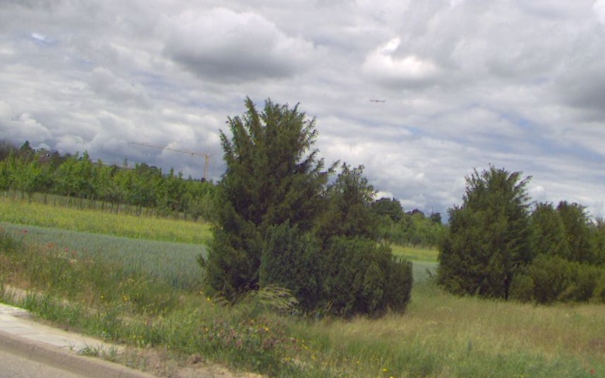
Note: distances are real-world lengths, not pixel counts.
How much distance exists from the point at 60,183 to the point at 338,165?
60.4 m

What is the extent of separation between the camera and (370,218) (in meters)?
22.5

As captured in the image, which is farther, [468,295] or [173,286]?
[468,295]

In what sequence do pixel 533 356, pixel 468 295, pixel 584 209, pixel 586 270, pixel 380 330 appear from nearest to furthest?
pixel 533 356 → pixel 380 330 → pixel 468 295 → pixel 586 270 → pixel 584 209

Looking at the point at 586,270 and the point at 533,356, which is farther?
the point at 586,270

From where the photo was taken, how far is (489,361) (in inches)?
527

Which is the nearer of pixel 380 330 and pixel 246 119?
pixel 380 330

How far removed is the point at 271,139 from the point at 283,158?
0.86 metres

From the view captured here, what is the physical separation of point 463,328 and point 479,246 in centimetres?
1229

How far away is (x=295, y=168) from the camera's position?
19.3 meters

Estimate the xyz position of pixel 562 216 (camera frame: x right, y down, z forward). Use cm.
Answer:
(1460, 147, 4192)

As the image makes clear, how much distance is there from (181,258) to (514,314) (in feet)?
36.6

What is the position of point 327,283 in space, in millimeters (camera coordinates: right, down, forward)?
(664, 2314, 18999)

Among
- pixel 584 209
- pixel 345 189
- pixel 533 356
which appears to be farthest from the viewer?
pixel 584 209

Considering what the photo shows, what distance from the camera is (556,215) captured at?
38.8 m

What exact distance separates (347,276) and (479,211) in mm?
13718

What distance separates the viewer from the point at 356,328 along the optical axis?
1589cm

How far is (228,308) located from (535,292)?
1773 cm

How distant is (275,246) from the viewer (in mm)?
17025

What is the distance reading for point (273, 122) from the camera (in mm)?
18871

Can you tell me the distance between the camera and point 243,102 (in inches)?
746

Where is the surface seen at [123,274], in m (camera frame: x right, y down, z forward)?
(-4.46, 2.04, 18.61)

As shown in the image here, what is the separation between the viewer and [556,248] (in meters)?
38.2
